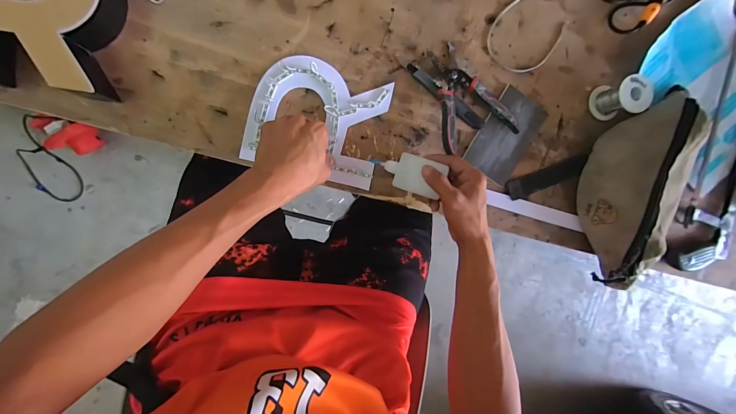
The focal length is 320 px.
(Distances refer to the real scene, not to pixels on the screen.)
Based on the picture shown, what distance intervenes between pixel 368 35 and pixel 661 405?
181.1cm

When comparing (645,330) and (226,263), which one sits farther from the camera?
(645,330)

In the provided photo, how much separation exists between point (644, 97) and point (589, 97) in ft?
0.221

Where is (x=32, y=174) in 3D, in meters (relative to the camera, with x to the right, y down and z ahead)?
(-1.100, -0.105, 1.034)

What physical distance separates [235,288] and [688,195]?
2.397ft

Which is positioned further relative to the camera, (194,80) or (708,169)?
(708,169)

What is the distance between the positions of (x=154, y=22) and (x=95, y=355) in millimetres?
393

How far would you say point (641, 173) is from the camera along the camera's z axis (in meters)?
0.445

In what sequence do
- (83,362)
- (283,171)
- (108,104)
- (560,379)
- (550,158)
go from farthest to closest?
(560,379) > (550,158) > (108,104) > (283,171) > (83,362)

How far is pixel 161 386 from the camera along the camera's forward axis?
0.339 metres

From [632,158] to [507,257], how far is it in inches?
37.63

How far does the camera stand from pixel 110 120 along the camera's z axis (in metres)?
0.400

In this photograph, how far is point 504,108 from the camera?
0.461 meters

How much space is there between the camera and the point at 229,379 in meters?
0.310

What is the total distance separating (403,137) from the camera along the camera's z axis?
1.516 feet

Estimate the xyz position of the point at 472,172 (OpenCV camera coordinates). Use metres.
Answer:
(0.134, -0.044, 0.406)

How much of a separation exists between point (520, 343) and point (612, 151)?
47.19 inches

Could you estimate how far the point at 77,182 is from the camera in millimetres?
1074

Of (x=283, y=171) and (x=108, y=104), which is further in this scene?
(x=108, y=104)

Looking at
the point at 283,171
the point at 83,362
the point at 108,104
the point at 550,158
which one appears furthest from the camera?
the point at 550,158

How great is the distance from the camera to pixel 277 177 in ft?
1.055

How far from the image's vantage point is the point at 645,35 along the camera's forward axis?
0.489 meters

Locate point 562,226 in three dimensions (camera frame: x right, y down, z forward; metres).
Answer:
(0.317, 0.032, 0.513)
